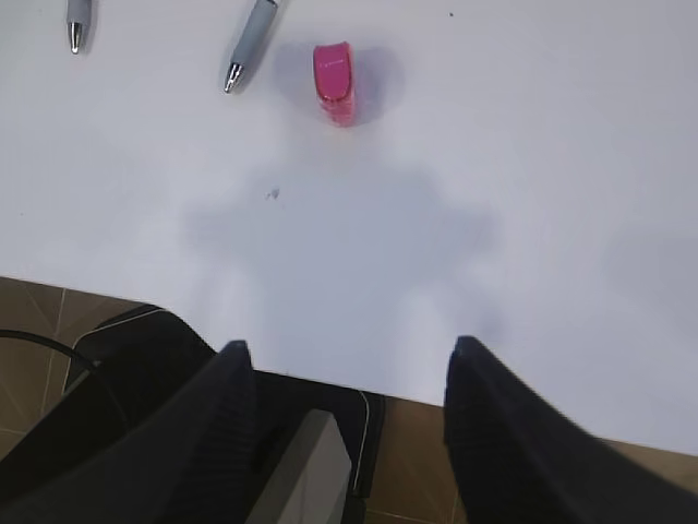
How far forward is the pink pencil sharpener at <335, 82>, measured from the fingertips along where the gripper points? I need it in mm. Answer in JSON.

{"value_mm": 171}

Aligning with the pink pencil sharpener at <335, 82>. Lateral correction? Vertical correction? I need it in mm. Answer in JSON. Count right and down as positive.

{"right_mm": -2, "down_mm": -35}

